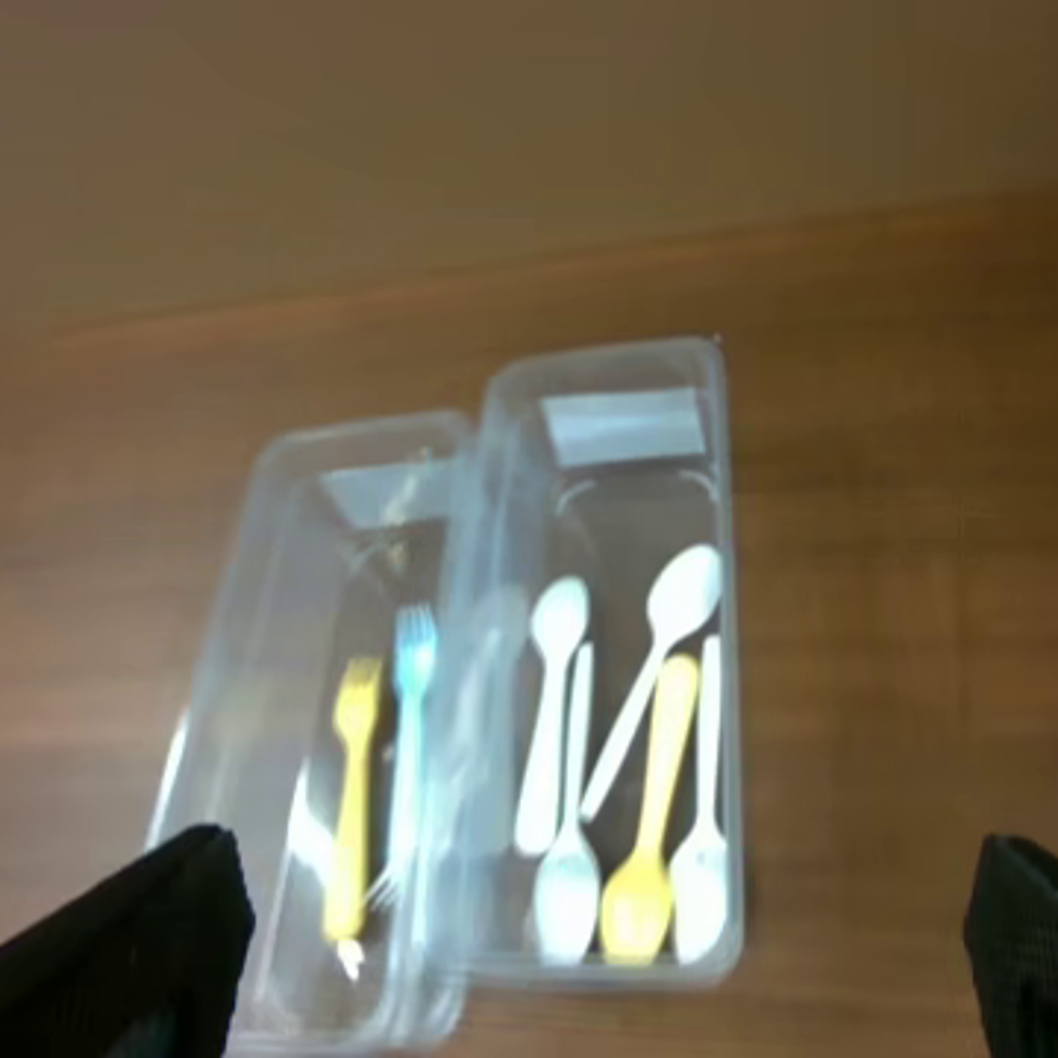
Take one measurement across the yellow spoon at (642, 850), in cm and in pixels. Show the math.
Physical size: about 14.7 cm
Edge pixels: (630, 961), (665, 664)
Apparent size = sqrt((665 - 630)^2 + (961 - 664)^2) = 299 px
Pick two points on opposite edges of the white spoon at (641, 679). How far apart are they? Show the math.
Physical size: about 15.7 cm
Edge pixels: (584, 794), (709, 545)
Apparent size = sqrt((709 - 584)^2 + (794 - 545)^2) = 279 px
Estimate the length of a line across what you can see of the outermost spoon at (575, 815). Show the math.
Physical size: about 15.8 cm
Edge pixels: (559, 961), (593, 654)
Apparent size = sqrt((593 - 559)^2 + (961 - 654)^2) = 309 px
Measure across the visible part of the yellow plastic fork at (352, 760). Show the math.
Physical size: about 15.6 cm
Edge pixels: (340, 939), (359, 661)
Apparent size = sqrt((359 - 340)^2 + (939 - 661)^2) = 279 px
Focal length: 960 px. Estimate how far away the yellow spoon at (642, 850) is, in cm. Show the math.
Depth = focal length * physical size / apparent size = 960 * 14.7 / 299 = 47.2 cm
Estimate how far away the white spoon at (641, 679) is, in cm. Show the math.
Depth = focal length * physical size / apparent size = 960 * 15.7 / 279 = 54.0 cm
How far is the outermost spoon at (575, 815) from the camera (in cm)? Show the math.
Depth = focal length * physical size / apparent size = 960 * 15.8 / 309 = 49.1 cm
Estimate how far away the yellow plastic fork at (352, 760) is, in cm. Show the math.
Depth = focal length * physical size / apparent size = 960 * 15.6 / 279 = 53.7 cm
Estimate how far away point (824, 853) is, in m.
0.454
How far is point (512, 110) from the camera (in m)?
0.626
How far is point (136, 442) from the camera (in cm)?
73.2
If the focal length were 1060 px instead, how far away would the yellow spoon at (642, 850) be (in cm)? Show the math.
Depth = focal length * physical size / apparent size = 1060 * 14.7 / 299 = 52.1 cm
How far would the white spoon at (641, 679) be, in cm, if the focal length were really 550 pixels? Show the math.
Depth = focal length * physical size / apparent size = 550 * 15.7 / 279 = 30.9 cm
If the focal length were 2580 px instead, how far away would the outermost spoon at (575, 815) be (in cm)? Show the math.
Depth = focal length * physical size / apparent size = 2580 * 15.8 / 309 = 131.9 cm
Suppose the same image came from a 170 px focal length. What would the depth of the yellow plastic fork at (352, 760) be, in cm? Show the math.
Depth = focal length * physical size / apparent size = 170 * 15.6 / 279 = 9.5 cm
